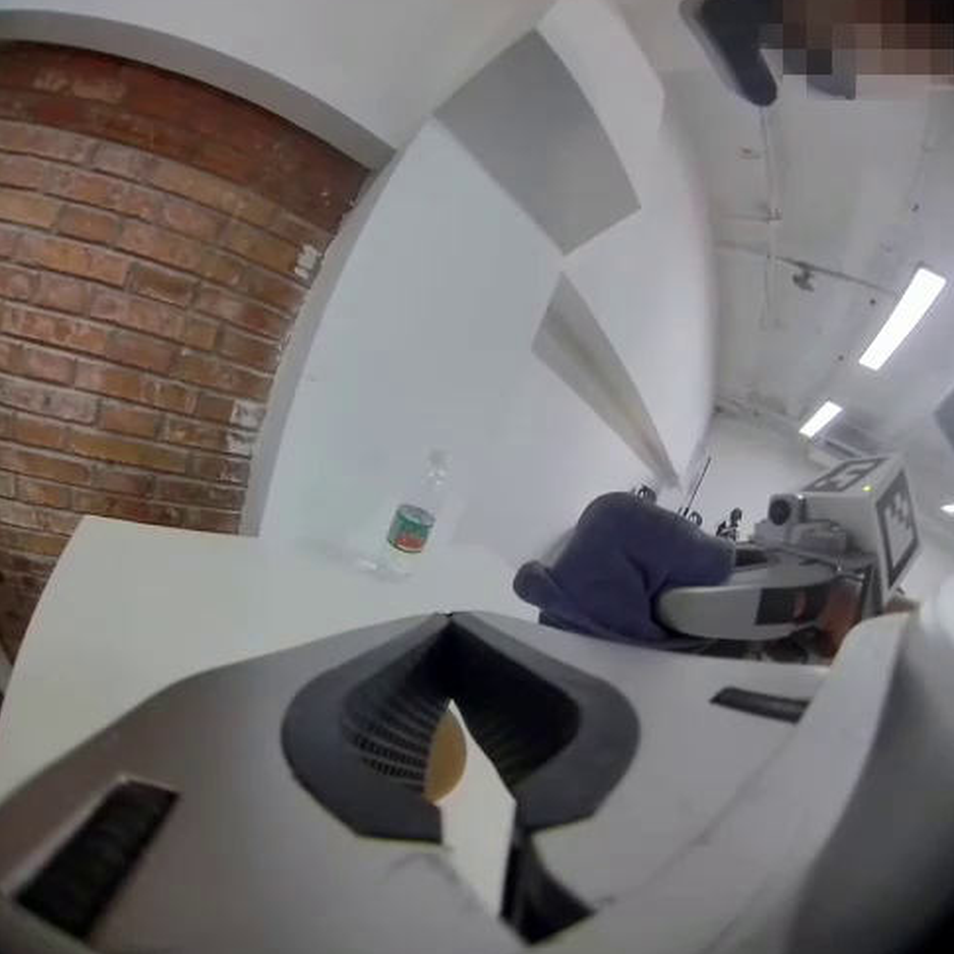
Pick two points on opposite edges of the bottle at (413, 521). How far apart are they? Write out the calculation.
True size ≈ 20.9 cm
Opposite edges: (393, 575), (440, 450)
Apparent size = √((440 − 393)² + (575 − 450)²) = 134 px
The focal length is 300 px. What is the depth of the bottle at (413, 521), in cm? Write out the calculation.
Depth = focal length × true size ÷ apparent size = 300 × 20.9 ÷ 134 = 46.8 cm
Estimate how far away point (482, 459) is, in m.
0.637
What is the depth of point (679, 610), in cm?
10.9
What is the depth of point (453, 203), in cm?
37.1
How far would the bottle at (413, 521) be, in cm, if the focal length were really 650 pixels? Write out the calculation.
Depth = focal length × true size ÷ apparent size = 650 × 20.9 ÷ 134 = 101.4 cm
